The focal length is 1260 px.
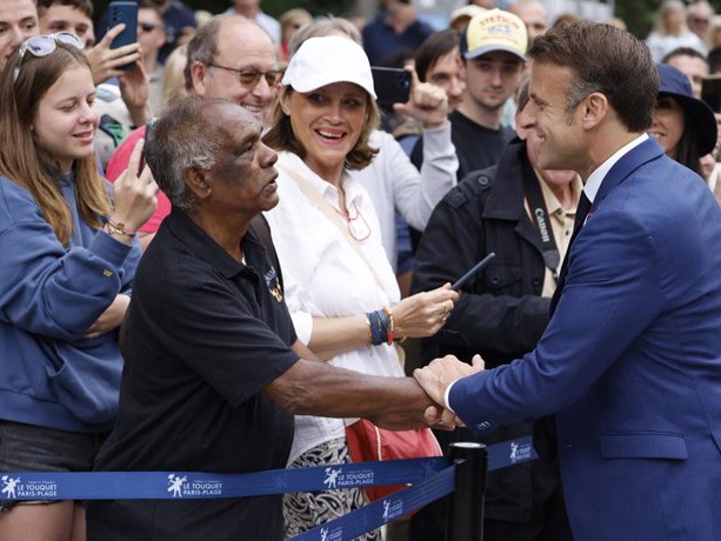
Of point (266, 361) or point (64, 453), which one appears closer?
point (266, 361)

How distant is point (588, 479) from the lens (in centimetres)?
392

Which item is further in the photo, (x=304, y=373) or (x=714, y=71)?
(x=714, y=71)

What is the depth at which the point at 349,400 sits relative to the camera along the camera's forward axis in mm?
3978

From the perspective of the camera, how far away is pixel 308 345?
179 inches

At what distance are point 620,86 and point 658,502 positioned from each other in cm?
127

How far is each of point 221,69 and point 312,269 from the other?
1623 mm

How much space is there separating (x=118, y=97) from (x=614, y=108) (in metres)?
3.76

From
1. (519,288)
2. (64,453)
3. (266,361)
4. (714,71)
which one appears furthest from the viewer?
(714,71)

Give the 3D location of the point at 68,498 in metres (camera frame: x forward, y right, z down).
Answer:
(4.03, -0.93, 0.73)

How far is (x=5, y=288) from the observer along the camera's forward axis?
434 cm

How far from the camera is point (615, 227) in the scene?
3690 millimetres

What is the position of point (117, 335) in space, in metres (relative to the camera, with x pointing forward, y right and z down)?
(4.72, -0.91, 0.24)

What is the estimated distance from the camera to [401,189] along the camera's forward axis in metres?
6.61

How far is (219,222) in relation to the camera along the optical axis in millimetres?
3928

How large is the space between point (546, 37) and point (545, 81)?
0.47 feet

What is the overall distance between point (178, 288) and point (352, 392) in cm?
67

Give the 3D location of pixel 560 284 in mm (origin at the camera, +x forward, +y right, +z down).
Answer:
(4022, 638, 43)

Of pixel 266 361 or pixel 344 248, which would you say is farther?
pixel 344 248

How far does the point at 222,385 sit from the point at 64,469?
1045 millimetres

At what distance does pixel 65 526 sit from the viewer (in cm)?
441

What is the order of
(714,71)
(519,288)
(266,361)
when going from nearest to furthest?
(266,361), (519,288), (714,71)

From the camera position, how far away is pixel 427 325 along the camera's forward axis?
188 inches
